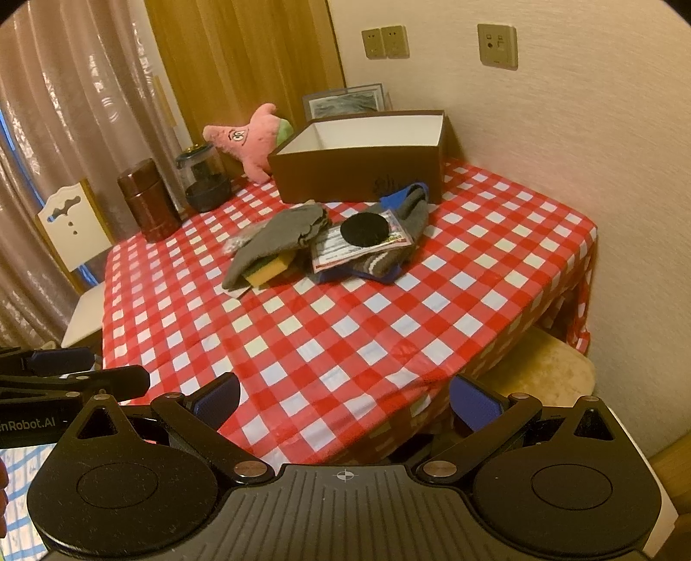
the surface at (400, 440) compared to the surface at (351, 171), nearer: surface at (400, 440)
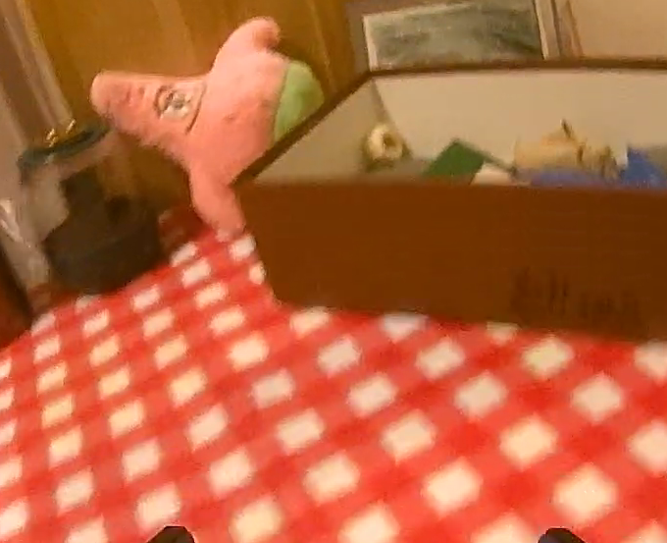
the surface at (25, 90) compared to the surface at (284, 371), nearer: surface at (284, 371)
